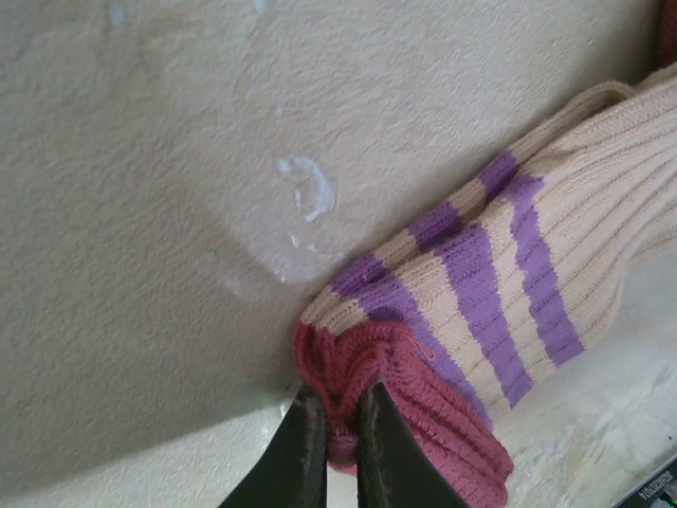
Query: What's the range from the camera to the spot at pixel x=330, y=302?
Result: 3.6 in
Query: How far is the spot at pixel x=534, y=110 to the spot at pixel x=624, y=434?
Result: 9.6 in
Query: Need to know the nearer one: the spot at pixel x=559, y=395 or the spot at pixel x=205, y=146.
Result: the spot at pixel x=205, y=146
Query: what is distance of the spot at pixel x=304, y=97 to the camera
Result: 2.9 in
Query: Find the distance between the spot at pixel x=243, y=180 and the camera.
Result: 2.9 in
